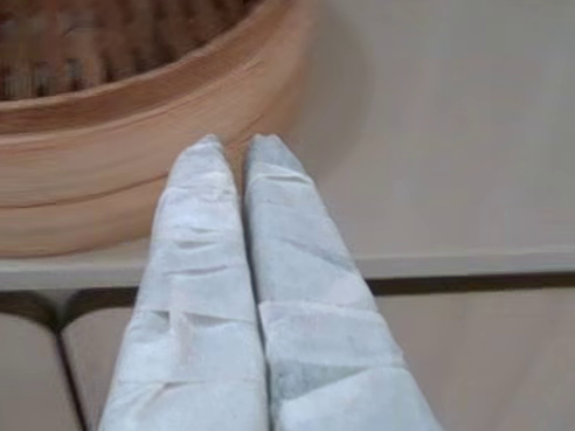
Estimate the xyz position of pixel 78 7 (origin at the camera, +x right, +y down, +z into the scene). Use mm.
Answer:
(-123, -123, 426)

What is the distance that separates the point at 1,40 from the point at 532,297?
307 mm

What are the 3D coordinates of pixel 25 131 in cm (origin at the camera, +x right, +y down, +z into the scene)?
(-10.8, -3.4, 29.5)

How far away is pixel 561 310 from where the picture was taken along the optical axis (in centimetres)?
39.9

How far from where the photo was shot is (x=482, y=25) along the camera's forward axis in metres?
0.48

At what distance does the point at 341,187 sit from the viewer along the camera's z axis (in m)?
0.39

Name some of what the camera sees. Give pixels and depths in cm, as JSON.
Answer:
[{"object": "low steamer", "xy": [35, 4], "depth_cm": 42.6}]

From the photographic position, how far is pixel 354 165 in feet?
1.32

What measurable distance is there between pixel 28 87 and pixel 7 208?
81mm

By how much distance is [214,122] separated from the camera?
33.5cm

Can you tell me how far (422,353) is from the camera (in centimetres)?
41.7

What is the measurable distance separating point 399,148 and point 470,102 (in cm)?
5.7

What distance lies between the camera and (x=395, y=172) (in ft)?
1.31

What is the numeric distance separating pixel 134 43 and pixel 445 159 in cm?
17.6

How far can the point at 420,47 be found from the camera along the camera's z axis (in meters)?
0.47
